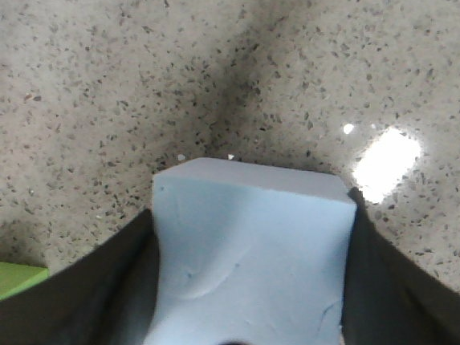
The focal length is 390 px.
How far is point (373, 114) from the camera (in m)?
0.163
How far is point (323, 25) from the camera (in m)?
0.163
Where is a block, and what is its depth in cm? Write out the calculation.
Location: (254, 237)
Edge pixels: (161, 260), (343, 276)
Apparent span = sqrt((343 - 161)**2 + (276 - 260)**2) = 183 px
Physical span ~ 5.0 cm
Distance = focal length * physical span / apparent span = 390 * 5.0 / 183 = 10.7 cm
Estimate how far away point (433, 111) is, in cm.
16.1
